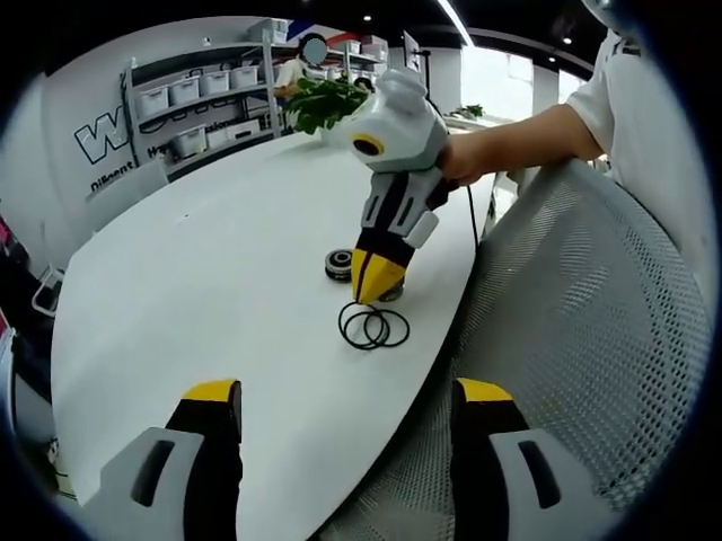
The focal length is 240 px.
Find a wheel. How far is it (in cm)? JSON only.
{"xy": [340, 265], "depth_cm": 27.1}
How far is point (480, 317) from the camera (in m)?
0.24
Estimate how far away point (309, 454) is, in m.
0.14
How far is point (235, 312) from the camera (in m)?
0.25
